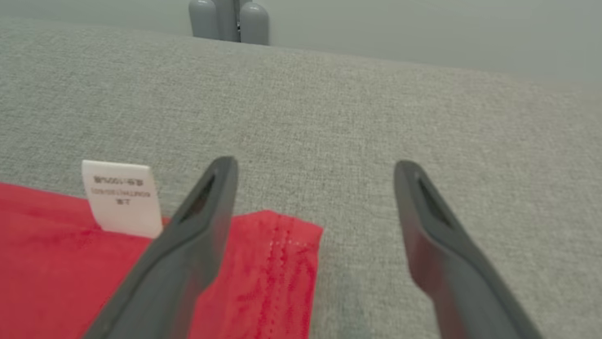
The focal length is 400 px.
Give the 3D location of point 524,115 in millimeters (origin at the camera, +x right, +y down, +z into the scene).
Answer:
(135, -33, 232)

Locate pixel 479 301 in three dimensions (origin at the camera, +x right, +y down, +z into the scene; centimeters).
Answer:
(3.1, 2.3, 7.0)

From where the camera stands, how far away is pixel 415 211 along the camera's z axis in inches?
3.45

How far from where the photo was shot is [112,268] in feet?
0.48

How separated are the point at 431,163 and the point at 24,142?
0.643 ft

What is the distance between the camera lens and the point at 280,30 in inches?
21.40

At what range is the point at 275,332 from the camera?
0.409ft

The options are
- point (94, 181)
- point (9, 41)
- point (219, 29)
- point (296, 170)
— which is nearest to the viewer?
point (94, 181)

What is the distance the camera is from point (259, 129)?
0.678 feet

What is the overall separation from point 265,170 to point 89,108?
102 millimetres

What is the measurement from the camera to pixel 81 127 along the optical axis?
19.9 centimetres

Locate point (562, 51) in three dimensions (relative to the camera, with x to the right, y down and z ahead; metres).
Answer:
(0.342, -0.154, 0.493)

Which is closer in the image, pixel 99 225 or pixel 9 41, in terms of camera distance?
pixel 99 225

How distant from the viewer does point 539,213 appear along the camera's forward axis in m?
0.18

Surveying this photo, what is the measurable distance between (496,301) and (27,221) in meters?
0.16

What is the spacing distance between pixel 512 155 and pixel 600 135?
0.224ft

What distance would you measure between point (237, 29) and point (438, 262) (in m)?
0.54

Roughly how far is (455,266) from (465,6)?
1.593 ft

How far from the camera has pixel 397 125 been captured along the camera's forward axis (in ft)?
0.71

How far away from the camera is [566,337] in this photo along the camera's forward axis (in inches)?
5.66

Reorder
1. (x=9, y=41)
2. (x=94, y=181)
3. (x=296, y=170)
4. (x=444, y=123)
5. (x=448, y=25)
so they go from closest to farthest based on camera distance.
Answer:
(x=94, y=181) < (x=296, y=170) < (x=444, y=123) < (x=9, y=41) < (x=448, y=25)

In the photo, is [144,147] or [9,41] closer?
[144,147]
